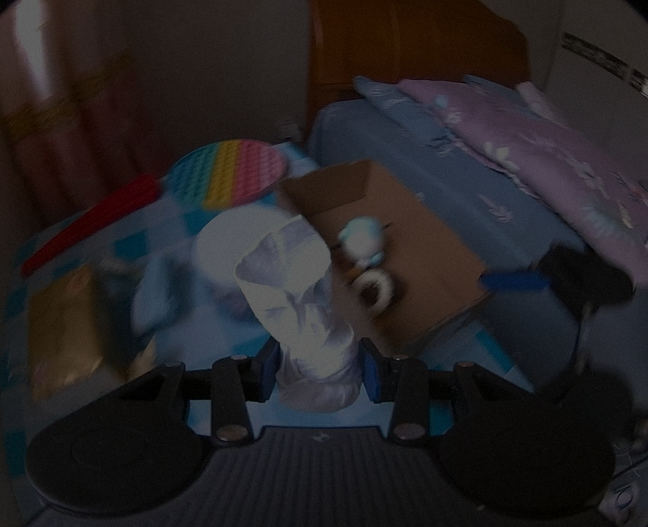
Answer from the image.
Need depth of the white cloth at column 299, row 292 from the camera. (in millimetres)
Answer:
approx. 108mm
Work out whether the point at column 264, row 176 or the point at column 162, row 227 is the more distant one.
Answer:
the point at column 264, row 176
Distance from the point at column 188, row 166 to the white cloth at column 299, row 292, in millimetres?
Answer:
approx. 452mm
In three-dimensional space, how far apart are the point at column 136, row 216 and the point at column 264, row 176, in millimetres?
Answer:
approx. 209mm
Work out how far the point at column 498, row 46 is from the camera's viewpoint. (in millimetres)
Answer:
approx. 1168mm
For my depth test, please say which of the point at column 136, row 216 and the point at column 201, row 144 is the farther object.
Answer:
the point at column 201, row 144
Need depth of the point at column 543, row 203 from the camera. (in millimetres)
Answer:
approx. 666mm
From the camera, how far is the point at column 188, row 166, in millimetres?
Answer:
approx. 457mm
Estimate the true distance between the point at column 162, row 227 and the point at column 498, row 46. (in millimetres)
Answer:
approx. 1952mm
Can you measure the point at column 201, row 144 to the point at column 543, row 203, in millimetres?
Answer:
approx. 1219mm
